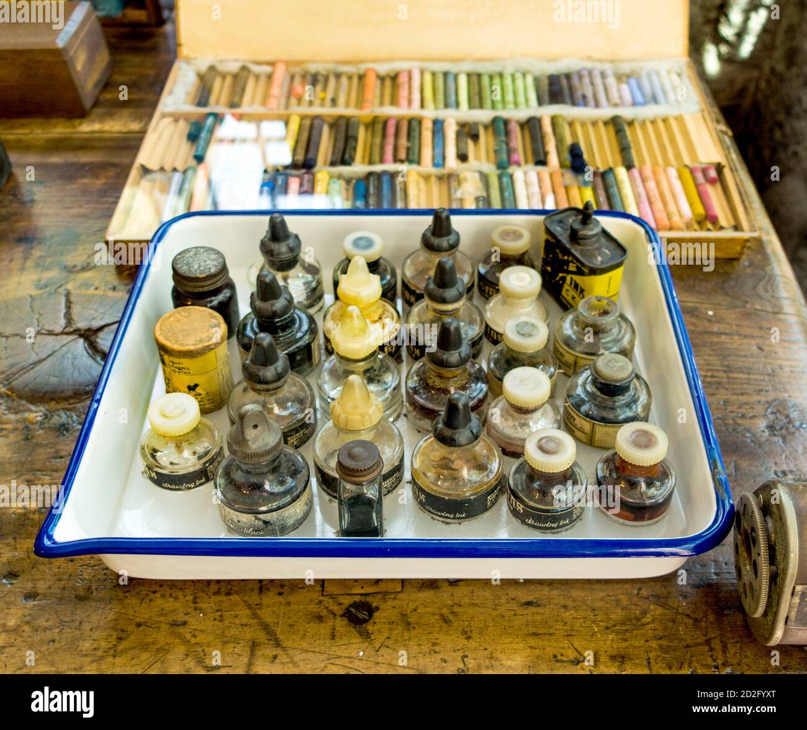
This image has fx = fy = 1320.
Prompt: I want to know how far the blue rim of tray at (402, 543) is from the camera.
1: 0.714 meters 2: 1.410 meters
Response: 1

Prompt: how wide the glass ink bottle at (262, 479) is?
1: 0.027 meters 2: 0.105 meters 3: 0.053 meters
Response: 3

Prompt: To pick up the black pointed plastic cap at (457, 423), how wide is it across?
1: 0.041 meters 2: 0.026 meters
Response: 2

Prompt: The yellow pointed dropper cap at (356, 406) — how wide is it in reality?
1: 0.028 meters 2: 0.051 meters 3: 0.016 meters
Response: 1

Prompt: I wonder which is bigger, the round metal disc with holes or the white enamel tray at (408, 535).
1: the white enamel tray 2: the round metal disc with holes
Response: 1

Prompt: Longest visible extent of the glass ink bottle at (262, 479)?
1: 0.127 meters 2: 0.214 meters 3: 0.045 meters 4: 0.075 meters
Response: 4

